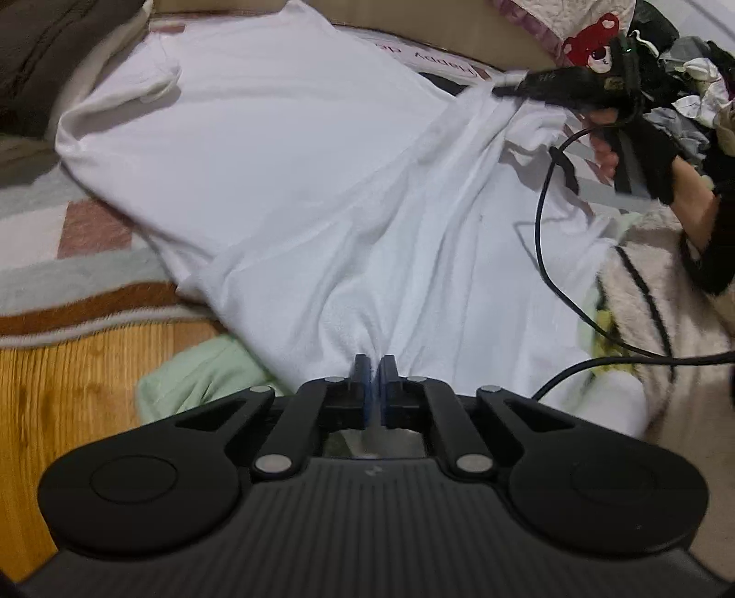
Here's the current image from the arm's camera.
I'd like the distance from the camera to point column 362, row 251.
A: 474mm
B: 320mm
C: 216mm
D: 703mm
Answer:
C
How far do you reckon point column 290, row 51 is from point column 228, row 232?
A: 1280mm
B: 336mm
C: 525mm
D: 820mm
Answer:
B
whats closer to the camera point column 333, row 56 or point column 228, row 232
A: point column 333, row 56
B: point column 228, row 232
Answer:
B
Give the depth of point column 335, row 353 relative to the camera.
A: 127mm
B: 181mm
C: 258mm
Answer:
B
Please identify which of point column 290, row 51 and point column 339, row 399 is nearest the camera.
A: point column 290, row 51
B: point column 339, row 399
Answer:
B
